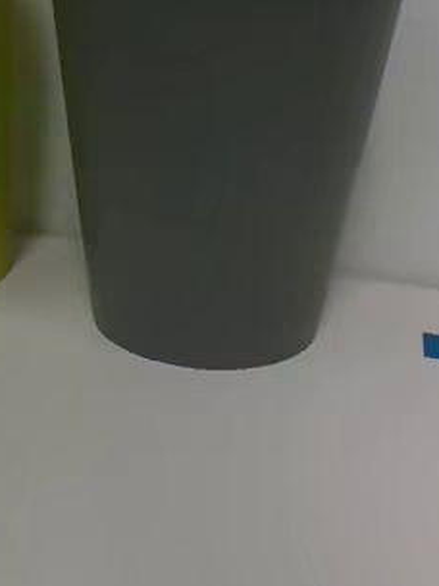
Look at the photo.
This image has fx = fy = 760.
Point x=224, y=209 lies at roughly 42.9 cm from the camera.
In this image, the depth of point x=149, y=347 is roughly 48.4 cm.
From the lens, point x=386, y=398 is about 45.2 cm away.
